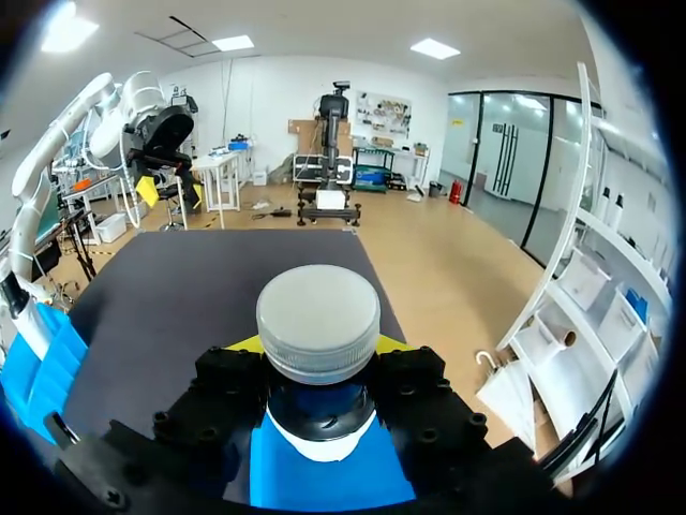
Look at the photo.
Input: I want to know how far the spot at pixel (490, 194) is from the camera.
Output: Approx. 3.01 metres
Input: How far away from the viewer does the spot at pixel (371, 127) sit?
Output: Approx. 3.72 metres
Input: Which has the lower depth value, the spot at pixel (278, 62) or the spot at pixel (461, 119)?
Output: The spot at pixel (278, 62)
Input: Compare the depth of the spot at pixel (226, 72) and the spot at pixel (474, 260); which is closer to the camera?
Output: The spot at pixel (474, 260)
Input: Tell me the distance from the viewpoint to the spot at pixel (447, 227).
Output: Approx. 2.63 metres
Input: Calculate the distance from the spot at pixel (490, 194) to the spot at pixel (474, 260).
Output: Approx. 1.85 metres
